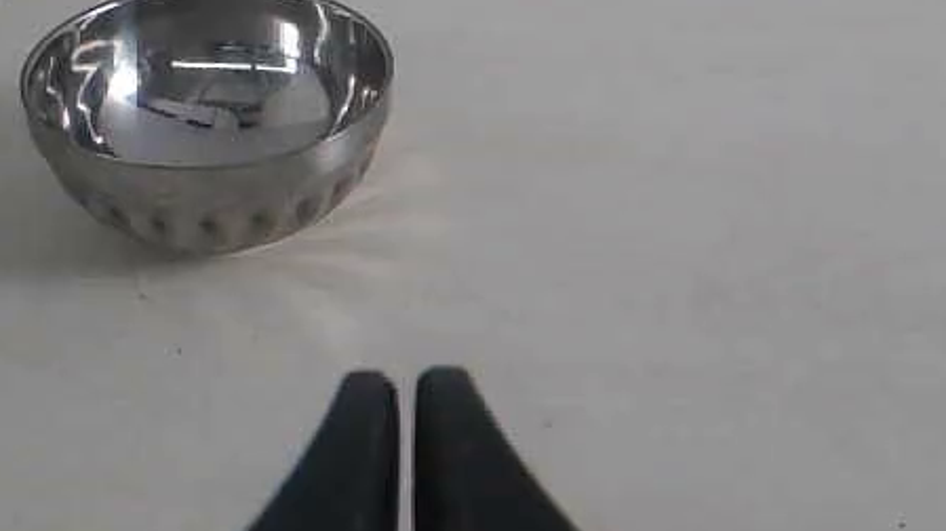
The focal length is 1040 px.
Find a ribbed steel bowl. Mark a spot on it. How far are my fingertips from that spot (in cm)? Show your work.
Where the fingertips would meet: pixel (409, 443), depth ≈ 12.0 cm
Ribbed steel bowl: pixel (205, 114), depth ≈ 43.2 cm
Forward = object depth − fingertip depth = 43.2 − 12.0 = 31.2 cm
Right of the fingertips ≈ -8.7 cm
Down from the fingertips ≈ -5.4 cm
Distance = √(forward² + right² + down²) = √(31.2² + (-8.7)² + (-5.4)²) = 32.8 cm
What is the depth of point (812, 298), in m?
0.39
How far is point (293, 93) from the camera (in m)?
0.43
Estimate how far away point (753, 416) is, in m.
0.34
